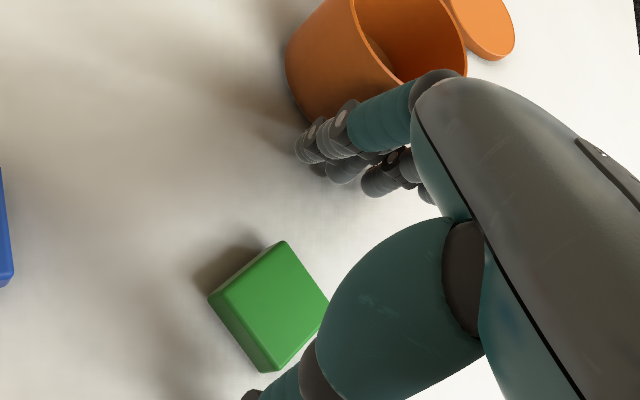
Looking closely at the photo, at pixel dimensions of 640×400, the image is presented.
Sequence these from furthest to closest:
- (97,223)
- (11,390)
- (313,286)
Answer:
(313,286), (97,223), (11,390)

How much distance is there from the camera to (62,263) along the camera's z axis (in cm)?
16.4

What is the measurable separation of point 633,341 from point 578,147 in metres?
0.047

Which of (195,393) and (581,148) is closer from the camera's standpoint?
(581,148)

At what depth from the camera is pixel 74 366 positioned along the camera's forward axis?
15.6cm

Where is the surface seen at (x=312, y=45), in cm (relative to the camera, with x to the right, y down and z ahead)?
(-0.3, -6.5, 22.6)

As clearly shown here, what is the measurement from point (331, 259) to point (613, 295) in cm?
15.5

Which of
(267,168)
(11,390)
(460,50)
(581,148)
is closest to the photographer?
(581,148)

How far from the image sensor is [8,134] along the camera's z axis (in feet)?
0.547

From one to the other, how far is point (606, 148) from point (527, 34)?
0.109 m

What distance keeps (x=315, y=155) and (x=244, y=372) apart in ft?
0.278

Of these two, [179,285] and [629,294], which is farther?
[179,285]

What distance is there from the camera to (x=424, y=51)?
0.262m

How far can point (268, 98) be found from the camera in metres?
0.234

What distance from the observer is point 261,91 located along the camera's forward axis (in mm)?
233

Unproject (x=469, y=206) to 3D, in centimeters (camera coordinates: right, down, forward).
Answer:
(2.8, 0.1, 10.1)

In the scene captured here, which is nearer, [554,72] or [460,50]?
[460,50]

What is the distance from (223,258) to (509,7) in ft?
1.044

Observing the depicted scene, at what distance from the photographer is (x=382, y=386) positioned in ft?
0.360

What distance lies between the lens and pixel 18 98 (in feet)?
0.565

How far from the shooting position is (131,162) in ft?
0.615

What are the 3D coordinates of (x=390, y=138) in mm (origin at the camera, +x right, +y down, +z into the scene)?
(21, -18, 160)

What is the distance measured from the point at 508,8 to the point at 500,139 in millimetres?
340
